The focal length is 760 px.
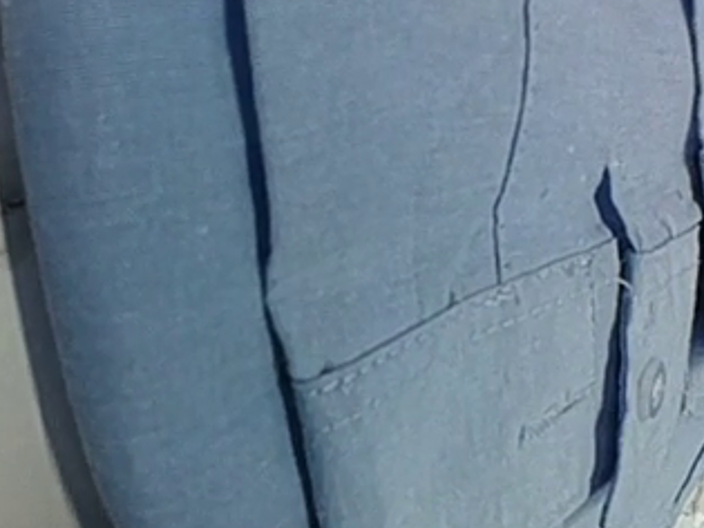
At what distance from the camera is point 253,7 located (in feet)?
0.231

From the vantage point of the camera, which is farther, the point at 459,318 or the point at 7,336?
the point at 459,318

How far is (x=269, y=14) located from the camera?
2.83 inches

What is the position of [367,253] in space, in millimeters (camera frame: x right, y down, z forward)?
(2, -1, 88)

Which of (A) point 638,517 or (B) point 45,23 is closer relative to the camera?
(B) point 45,23

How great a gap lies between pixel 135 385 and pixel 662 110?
109mm

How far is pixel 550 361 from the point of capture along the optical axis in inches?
4.66

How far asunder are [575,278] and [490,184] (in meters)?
0.027

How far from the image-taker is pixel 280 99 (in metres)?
0.075

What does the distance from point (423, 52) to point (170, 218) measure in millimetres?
38

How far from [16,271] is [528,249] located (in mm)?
72

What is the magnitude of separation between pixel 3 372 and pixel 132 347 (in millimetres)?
15

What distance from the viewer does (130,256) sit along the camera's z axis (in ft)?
0.223

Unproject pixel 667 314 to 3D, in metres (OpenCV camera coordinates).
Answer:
(0.062, 0.010, 0.141)

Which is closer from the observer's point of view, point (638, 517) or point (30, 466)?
point (30, 466)

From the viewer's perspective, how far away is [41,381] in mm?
75

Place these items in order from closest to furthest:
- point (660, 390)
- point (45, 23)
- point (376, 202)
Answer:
point (45, 23) → point (376, 202) → point (660, 390)

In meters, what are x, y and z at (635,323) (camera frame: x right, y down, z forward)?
(0.052, 0.011, 0.130)

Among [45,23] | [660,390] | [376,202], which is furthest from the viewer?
[660,390]

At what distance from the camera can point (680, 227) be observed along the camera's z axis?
5.54 inches

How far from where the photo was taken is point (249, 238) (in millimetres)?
77

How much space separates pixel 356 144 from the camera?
0.273 feet

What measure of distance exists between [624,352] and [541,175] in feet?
0.138
